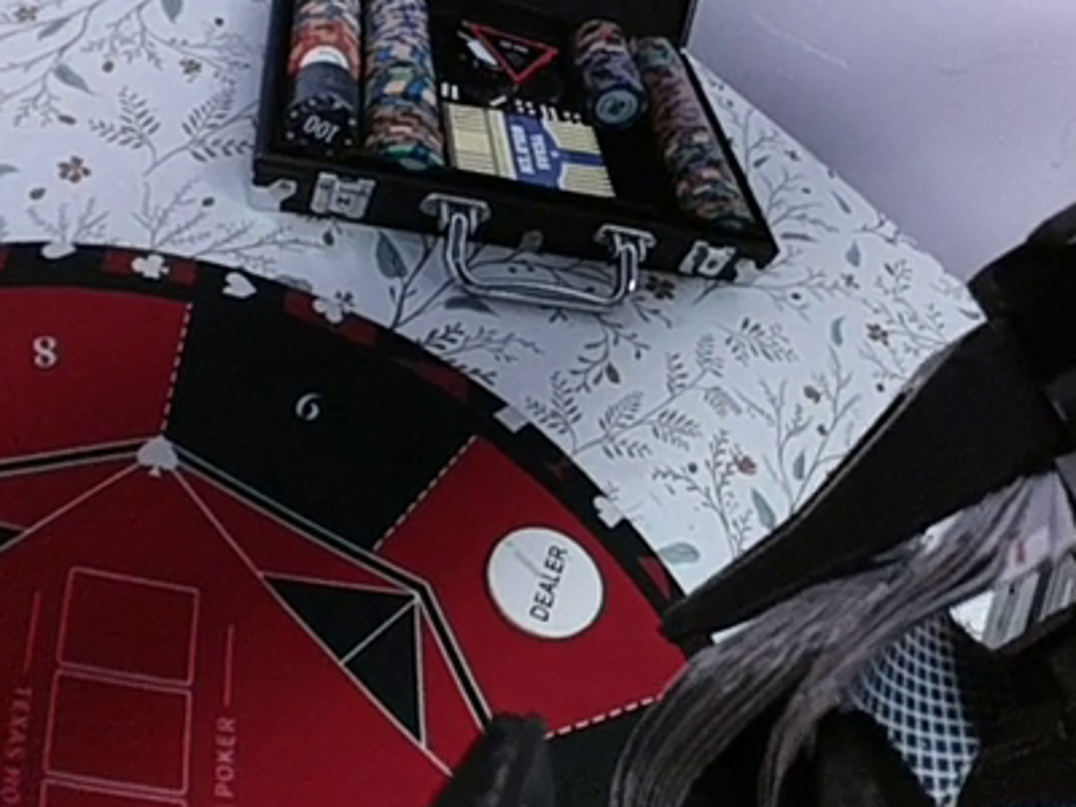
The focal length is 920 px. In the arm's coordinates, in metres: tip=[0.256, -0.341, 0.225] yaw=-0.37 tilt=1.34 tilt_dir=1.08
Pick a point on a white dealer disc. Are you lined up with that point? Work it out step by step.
White dealer disc: at (544, 582)
Going straight down, the gripper lands at: (680, 751)
Error right in the image ≈ 0.052 m (as if seen from straight overhead; perspective puts the point's pixel left of the landing spot)
Error up in the image ≈ 0.149 m
Image right, in the arm's axes = (cos(yaw), sin(yaw)) = (cos(-0.37), sin(-0.37)) = (0.932, -0.362)
Image up, in the arm's axes = (-sin(yaw), cos(yaw)) = (0.362, 0.932)
Move = error right × image right + error up × image up = 0.052 × (0.932, -0.362) + 0.149 × (0.362, 0.932) = (0.102, 0.120) m
Goal = tip + move = (0.256, -0.341) + (0.102, 0.120) = (0.358, -0.221) m
Distance to move = √(0.102² + 0.120²) = 0.157 m
Lined up (within 0.02 m)? 0.157 ≥ 0.02, so no
